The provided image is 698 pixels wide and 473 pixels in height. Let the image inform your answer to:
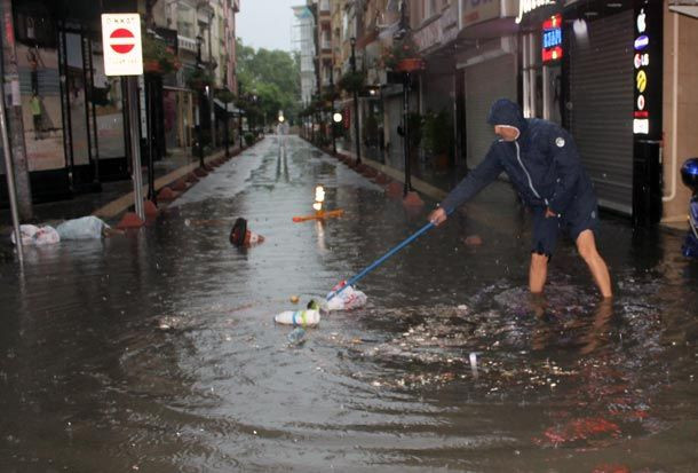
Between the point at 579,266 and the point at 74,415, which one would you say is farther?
the point at 579,266

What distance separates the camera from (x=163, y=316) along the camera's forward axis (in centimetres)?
762

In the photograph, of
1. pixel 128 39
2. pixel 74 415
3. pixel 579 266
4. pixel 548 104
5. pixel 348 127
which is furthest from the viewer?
pixel 348 127

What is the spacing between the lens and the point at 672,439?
456cm

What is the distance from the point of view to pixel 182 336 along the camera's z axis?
692 cm

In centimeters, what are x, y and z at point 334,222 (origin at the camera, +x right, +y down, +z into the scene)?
(-21, -21, 1410)

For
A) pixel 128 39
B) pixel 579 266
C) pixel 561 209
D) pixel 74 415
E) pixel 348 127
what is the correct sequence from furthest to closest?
pixel 348 127, pixel 128 39, pixel 579 266, pixel 561 209, pixel 74 415

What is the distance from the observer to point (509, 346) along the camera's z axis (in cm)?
633

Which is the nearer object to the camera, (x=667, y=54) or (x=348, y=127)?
(x=667, y=54)

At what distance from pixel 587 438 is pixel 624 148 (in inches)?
396

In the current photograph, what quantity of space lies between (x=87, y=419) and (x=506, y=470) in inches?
90.2

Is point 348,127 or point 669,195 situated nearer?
point 669,195

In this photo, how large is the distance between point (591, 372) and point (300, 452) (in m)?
2.05

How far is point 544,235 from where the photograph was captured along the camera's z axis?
7723 millimetres

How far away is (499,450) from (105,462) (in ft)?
6.17

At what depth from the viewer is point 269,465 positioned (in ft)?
14.4

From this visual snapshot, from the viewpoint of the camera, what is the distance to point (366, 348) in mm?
6391

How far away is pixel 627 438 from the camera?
15.0ft

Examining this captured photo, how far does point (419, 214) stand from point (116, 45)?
5.36 metres

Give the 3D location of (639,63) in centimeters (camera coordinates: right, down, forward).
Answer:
(376, -224, 1216)

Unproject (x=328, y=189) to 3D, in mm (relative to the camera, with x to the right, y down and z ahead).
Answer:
(-443, -1038, 20766)

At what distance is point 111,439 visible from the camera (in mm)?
4789

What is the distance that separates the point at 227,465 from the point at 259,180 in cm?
2123
